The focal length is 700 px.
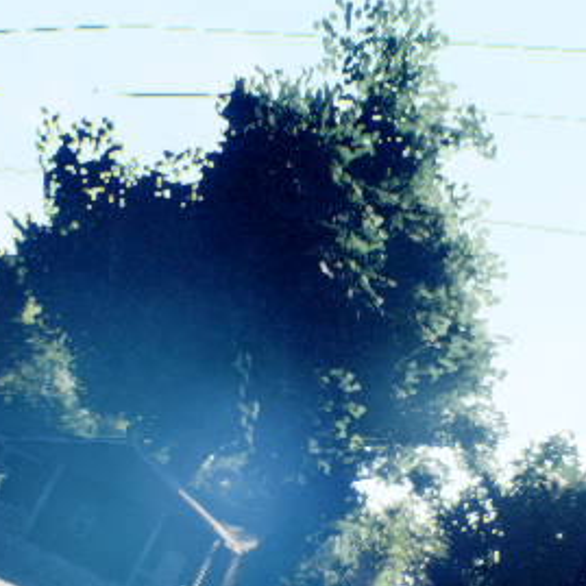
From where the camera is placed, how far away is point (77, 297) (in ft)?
135

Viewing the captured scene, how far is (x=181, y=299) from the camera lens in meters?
33.3

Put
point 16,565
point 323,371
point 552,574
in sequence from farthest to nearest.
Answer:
point 552,574, point 323,371, point 16,565

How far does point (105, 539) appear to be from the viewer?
3324 centimetres

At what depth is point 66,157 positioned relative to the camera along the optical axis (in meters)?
34.4

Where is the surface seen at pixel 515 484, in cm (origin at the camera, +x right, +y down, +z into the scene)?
(1889, 1612, 5584)

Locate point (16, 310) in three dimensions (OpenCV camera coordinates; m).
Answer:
(-20.11, 1.76, 54.11)

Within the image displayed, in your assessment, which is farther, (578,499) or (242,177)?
(578,499)

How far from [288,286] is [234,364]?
5429 millimetres

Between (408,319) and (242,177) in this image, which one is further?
(408,319)

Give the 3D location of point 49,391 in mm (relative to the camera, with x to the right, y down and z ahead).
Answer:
(-23859, 10083, 70597)

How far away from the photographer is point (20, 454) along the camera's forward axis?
3423 cm

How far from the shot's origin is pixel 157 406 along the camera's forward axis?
120 feet

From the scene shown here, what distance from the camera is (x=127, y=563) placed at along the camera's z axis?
3264cm

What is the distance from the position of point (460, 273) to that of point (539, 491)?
1150 inches

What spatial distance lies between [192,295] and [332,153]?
8.88m

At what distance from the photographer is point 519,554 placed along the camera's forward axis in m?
53.6

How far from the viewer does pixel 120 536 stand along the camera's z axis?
3322 centimetres

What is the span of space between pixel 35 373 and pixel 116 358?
1265 inches

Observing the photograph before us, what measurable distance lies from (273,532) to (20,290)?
92.6 feet

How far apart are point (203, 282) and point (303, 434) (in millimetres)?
10200

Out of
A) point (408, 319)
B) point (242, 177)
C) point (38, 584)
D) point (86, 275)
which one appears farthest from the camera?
point (86, 275)

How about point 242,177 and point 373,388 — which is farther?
point 373,388
